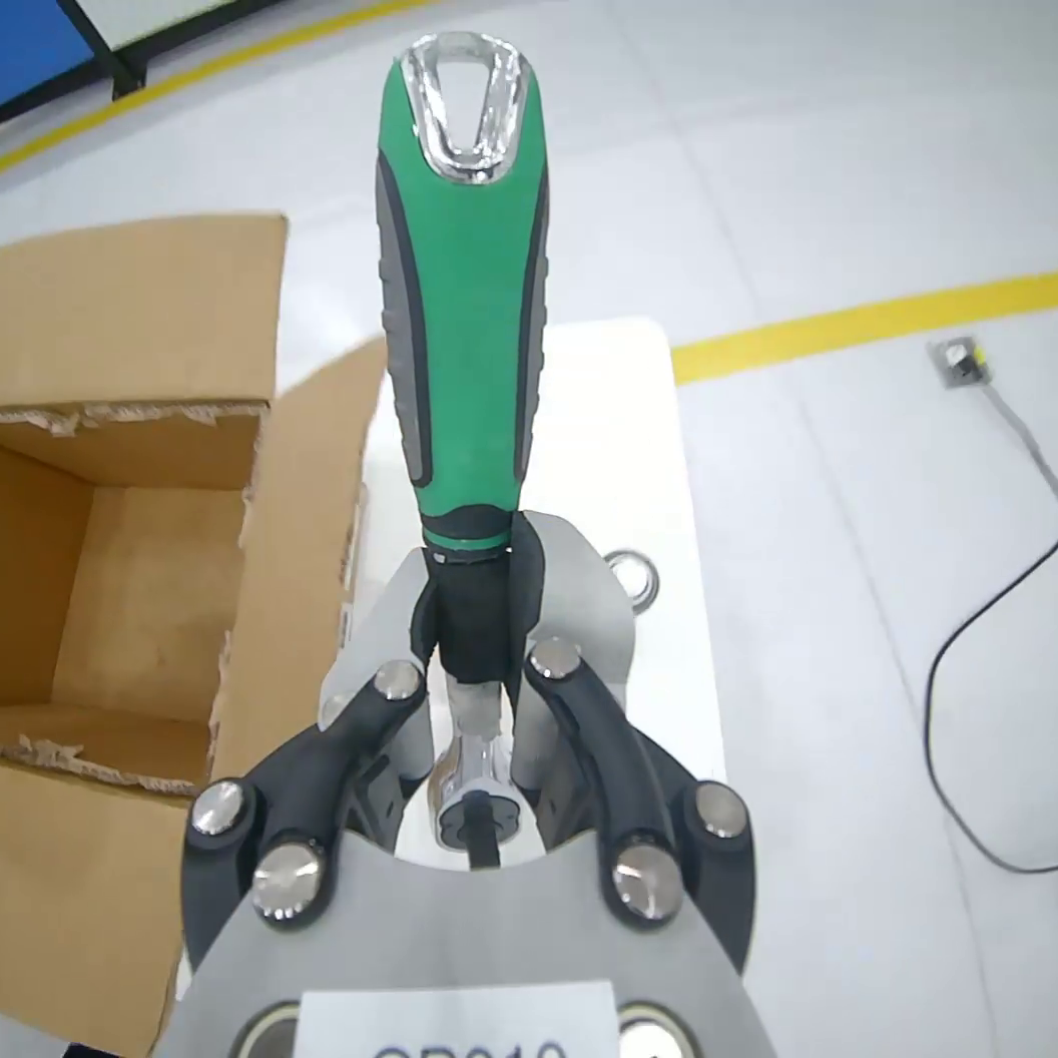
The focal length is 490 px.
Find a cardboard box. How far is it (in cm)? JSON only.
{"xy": [106, 604], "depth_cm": 46.5}
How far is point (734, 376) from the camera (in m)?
1.033
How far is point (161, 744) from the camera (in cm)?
34.9
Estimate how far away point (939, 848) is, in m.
0.782
